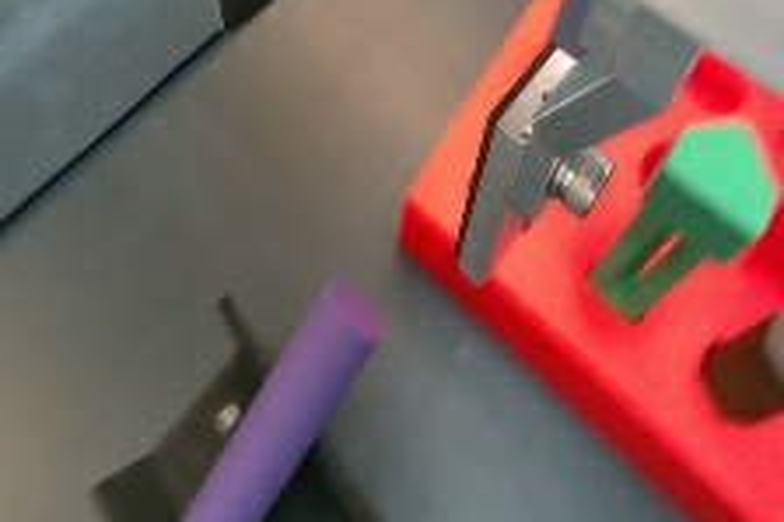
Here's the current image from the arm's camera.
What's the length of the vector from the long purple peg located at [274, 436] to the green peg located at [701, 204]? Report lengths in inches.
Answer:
About 7.8in apart.
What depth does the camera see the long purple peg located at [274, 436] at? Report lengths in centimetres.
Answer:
25.5cm from the camera.
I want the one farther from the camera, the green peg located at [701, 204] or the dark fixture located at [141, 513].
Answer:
I think the dark fixture.
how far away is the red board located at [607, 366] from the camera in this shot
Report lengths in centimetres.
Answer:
Looks like 29.8cm.
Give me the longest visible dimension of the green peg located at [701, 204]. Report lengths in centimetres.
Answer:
10.1cm.
